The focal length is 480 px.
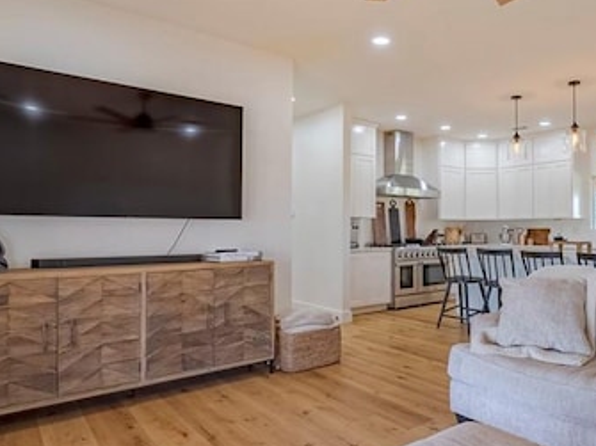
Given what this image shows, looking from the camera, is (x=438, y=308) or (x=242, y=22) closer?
(x=242, y=22)

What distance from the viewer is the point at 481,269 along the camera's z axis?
4774 mm

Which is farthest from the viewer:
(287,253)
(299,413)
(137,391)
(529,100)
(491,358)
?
(529,100)

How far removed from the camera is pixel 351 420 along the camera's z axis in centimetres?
281

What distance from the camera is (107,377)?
3204 mm

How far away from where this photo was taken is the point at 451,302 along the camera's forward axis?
677 centimetres

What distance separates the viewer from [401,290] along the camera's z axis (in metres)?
6.43

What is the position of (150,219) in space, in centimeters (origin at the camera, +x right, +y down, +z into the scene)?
(-100, -2, 376)

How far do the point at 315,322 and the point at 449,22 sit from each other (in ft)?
8.24

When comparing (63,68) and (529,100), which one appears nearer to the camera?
(63,68)

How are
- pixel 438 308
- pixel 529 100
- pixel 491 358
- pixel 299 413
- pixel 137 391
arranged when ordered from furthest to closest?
pixel 438 308 → pixel 529 100 → pixel 137 391 → pixel 299 413 → pixel 491 358

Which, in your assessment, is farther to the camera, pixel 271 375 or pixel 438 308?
pixel 438 308

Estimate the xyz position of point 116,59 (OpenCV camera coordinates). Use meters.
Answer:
(-1.20, -1.14, 3.68)

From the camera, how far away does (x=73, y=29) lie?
3.55 m

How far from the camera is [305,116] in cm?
635

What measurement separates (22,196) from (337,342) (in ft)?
7.72

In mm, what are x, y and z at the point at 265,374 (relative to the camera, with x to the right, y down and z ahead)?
(-199, 1153, 3793)

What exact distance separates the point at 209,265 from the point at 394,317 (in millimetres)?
3090

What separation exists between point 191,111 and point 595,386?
3.19m

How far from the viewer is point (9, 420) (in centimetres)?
317

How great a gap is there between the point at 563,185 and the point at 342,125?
3391mm

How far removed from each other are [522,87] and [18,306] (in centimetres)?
459

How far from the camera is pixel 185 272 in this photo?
3.43m
